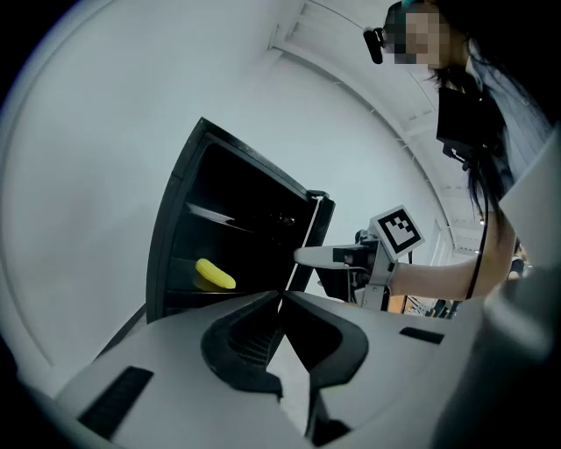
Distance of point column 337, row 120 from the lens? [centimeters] Approx. 108.7cm
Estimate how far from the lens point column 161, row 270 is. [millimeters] Approx. 187mm
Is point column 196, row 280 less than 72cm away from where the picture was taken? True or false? True
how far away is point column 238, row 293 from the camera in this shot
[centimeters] Approx. 39.9cm
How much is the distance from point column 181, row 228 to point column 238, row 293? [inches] Approx. 13.0in
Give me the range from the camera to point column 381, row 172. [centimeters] Approx. 129.8cm
